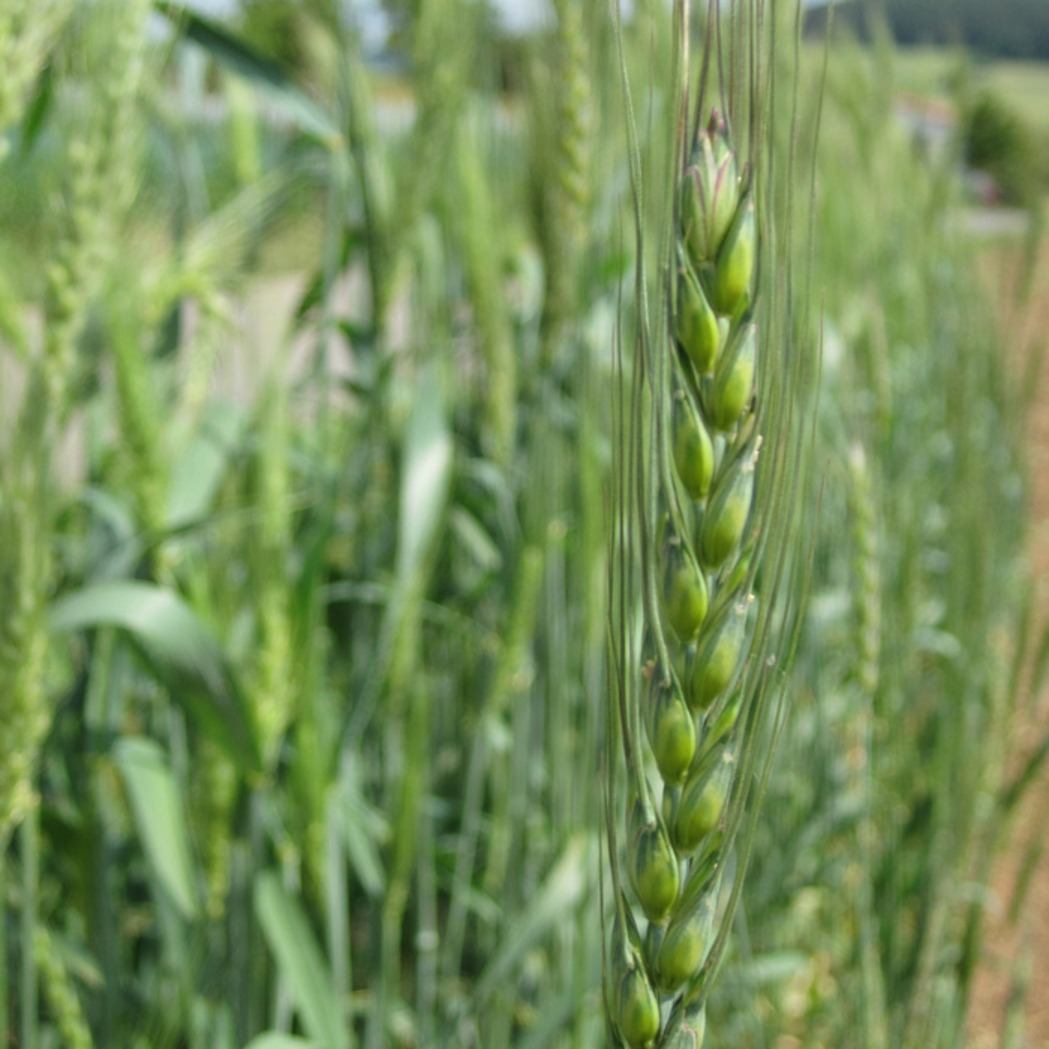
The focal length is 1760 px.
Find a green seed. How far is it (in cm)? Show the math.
Location: (709, 192)
Edges: (699, 264), (717, 111)
Span in pixels = √((717 - 699)² + (264 - 111)²) = 154 px
Real span ≈ 1.3 cm
Distance = focal length · real span / span in pixels = 1760 · 1.3 / 154 = 14.9 cm
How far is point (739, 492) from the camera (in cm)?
14.8
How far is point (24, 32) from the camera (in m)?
0.195
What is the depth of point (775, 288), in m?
0.149
